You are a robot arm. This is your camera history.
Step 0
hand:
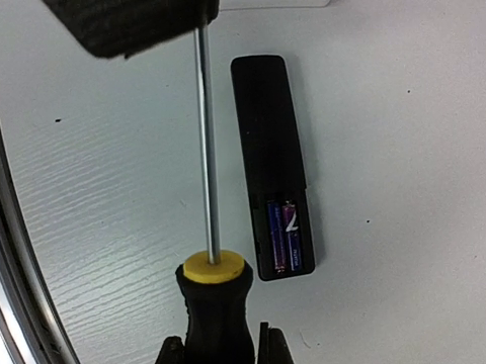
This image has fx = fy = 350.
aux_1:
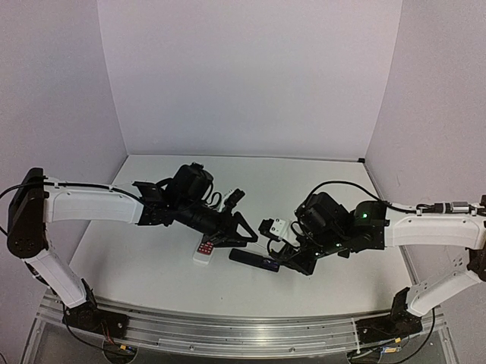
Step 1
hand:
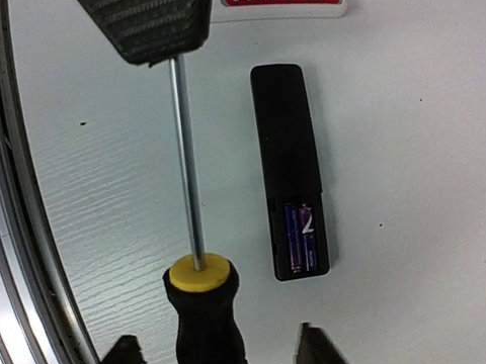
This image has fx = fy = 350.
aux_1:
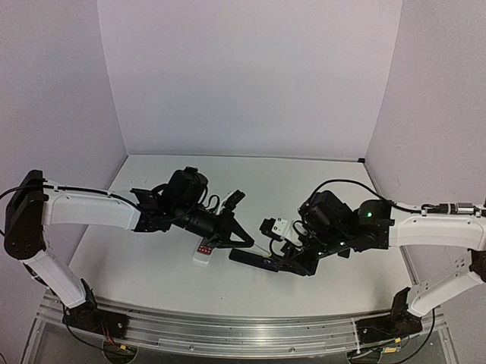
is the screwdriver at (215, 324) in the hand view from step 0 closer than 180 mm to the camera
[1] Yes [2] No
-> 1
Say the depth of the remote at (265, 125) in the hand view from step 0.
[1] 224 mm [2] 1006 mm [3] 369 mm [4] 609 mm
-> 1
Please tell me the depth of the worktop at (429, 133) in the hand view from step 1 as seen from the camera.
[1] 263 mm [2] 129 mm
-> 1
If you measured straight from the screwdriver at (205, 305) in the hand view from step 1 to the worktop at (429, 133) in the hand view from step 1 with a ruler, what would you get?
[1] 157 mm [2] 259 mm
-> 2
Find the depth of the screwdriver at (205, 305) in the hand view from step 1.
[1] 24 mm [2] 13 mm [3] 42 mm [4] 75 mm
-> 4
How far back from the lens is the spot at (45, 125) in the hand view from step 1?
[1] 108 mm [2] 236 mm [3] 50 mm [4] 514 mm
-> 2
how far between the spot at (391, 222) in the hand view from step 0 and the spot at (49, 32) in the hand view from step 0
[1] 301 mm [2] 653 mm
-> 1
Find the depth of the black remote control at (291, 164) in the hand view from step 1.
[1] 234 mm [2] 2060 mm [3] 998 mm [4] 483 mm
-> 1
